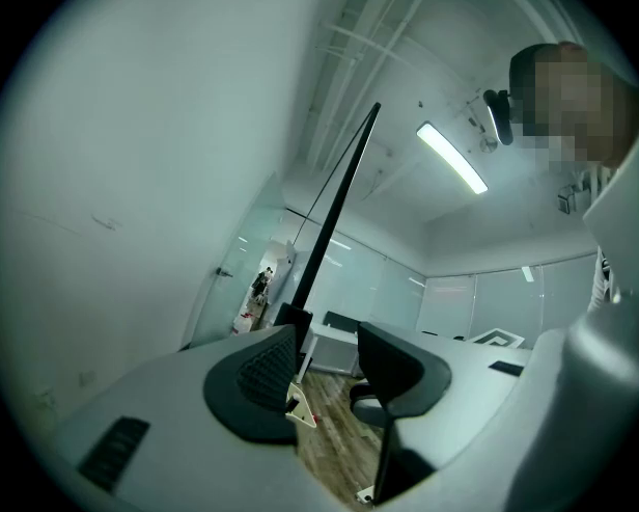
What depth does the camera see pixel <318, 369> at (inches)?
I'd say 87.1 in.
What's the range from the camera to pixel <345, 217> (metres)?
I'd say 2.851 m.
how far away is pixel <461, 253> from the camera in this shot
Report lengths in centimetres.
Maybe 242.3 cm.
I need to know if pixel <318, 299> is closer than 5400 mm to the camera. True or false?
true
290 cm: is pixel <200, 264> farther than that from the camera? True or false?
false
